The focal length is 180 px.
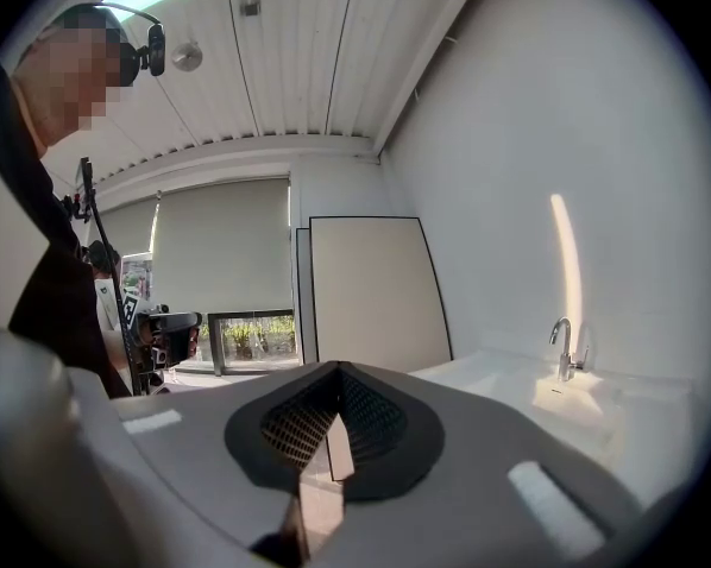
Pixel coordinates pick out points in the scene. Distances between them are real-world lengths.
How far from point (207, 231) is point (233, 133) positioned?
112.5 cm

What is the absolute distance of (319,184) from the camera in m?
1.707

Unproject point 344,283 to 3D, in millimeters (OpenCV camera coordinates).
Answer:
(-74, -4, 1180)

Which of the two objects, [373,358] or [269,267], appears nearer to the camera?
[373,358]

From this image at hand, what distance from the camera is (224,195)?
5.342 ft

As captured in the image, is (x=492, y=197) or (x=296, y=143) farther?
(x=296, y=143)

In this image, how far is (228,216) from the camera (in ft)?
5.382

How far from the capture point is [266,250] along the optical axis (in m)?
1.732

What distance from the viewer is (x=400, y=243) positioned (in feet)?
4.420

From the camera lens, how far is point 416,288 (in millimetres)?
1270

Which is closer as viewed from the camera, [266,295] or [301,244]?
[301,244]

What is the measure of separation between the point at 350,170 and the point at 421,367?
201.2cm

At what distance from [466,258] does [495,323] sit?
425mm

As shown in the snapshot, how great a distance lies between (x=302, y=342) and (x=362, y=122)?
2.268 metres

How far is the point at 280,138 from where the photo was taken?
152.2 cm

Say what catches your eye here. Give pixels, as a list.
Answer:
- faucet (565, 346)

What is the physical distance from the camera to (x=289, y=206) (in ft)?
5.763

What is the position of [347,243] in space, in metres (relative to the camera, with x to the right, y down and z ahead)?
(-0.054, -0.295, 1.265)
